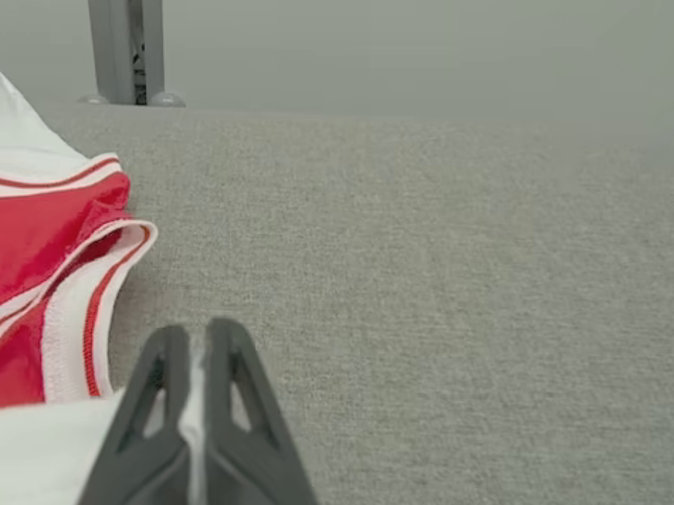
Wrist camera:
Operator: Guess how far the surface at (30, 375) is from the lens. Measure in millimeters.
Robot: About 184 millimeters.
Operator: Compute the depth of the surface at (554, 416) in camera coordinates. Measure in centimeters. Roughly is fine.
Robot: Depth: 22 centimeters.
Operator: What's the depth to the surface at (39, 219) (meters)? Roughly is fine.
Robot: The camera is 0.24 meters from the surface at (39, 219).
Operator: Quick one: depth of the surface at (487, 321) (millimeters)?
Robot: Estimated at 252 millimeters.
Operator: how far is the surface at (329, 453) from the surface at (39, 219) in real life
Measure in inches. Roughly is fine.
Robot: Straight line: 5 inches.
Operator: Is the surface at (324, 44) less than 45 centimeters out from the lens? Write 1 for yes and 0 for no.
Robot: 0
